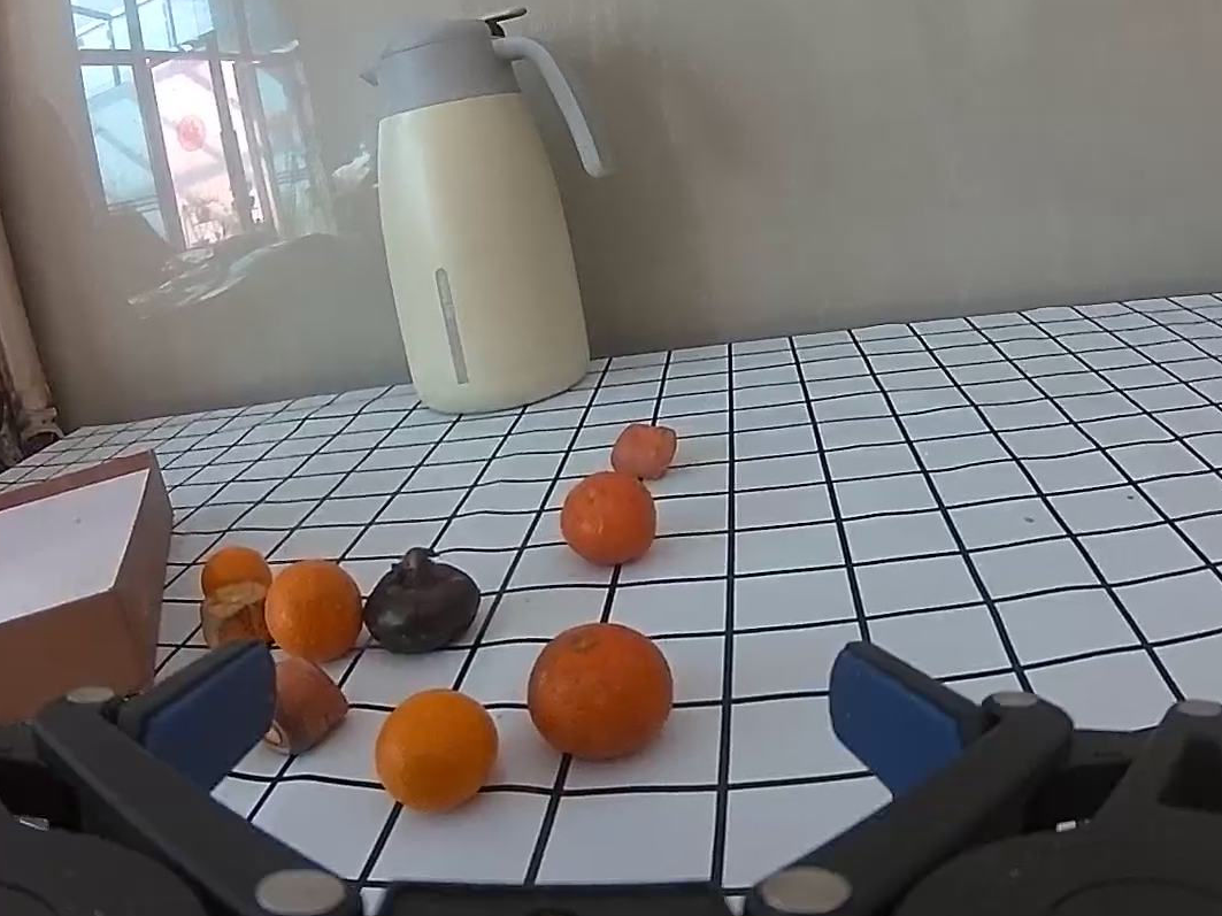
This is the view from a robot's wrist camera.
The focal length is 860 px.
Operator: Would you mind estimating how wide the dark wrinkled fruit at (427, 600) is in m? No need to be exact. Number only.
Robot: 0.04
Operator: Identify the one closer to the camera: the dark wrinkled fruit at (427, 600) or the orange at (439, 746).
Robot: orange
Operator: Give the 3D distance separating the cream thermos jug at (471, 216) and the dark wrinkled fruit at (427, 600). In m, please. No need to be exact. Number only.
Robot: 0.32
